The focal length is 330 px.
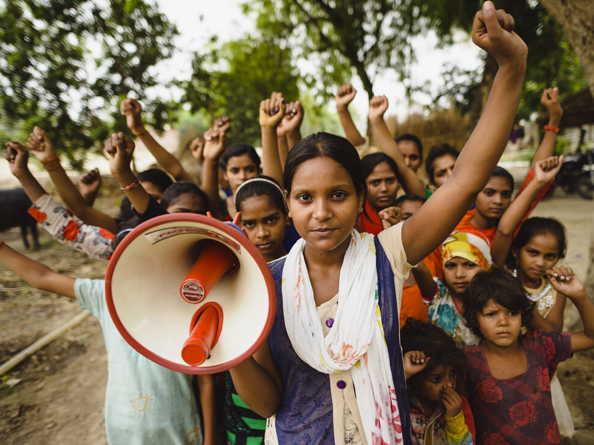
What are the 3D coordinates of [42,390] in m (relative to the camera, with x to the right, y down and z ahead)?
(-2.36, 1.56, 3.18)

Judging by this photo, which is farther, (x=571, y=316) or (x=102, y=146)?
(x=102, y=146)

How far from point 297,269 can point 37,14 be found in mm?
5284

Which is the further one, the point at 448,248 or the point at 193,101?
the point at 193,101

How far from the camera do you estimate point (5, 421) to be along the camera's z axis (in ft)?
9.37

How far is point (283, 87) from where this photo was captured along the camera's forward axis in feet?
36.6

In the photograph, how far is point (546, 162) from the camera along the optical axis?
6.79 feet

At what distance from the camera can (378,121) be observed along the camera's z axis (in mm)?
2283

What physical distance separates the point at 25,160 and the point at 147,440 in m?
1.72

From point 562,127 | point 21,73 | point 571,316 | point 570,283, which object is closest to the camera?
point 570,283

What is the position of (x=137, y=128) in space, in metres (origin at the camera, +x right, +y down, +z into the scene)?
(-1.21, -0.72, 2.58)

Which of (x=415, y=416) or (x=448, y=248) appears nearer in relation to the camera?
(x=415, y=416)

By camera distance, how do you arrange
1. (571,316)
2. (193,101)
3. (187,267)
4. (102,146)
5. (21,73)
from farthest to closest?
(193,101) → (102,146) → (21,73) → (571,316) → (187,267)

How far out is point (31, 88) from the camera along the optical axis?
4465 millimetres

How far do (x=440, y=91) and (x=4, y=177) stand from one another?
13.0 m

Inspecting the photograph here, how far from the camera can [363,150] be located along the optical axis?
8.03m

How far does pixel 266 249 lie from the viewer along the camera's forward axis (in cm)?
193

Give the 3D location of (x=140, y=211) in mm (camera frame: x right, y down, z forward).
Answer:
(-907, -61, 1969)

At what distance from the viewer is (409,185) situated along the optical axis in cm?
281

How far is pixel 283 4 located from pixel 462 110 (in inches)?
243

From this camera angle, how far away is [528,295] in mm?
2078

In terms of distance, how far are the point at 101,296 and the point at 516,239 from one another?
2617 millimetres

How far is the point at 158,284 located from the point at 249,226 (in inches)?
39.3
